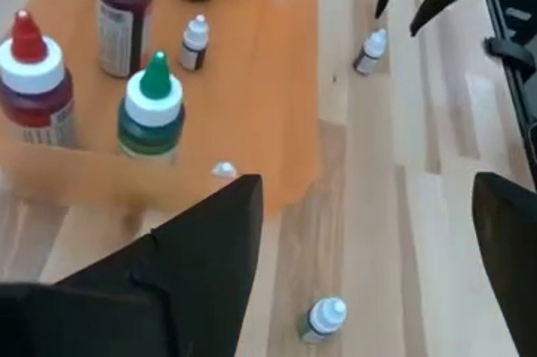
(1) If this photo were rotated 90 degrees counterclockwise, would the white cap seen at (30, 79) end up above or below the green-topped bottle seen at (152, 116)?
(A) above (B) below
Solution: (B) below
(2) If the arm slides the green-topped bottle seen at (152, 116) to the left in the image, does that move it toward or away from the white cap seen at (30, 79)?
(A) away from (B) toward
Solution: (B) toward
